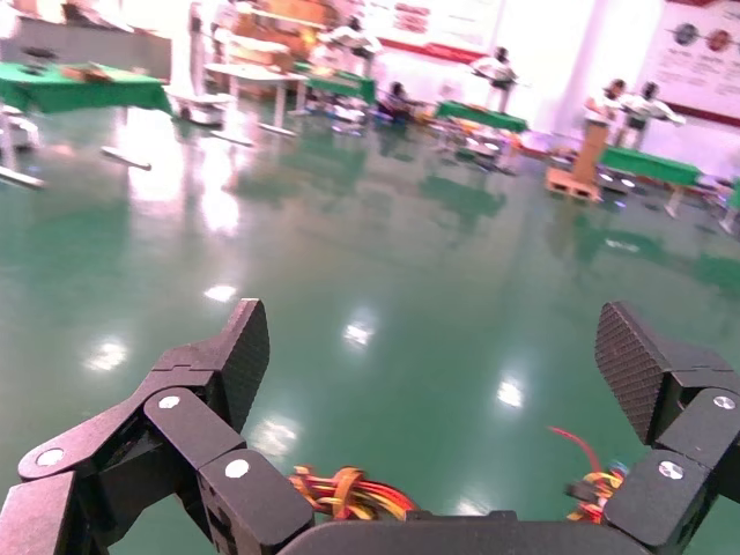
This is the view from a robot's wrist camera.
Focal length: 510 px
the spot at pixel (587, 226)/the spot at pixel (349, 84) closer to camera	The spot at pixel (587, 226).
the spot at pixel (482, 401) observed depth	1.98 metres.
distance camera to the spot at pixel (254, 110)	5.80 metres.
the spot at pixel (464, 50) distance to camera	5.92 metres.
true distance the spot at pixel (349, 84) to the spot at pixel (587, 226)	3.38 metres.
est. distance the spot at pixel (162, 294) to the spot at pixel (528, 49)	5.17 metres.
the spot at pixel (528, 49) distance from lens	5.73 metres.
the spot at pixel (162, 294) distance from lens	2.31 metres.
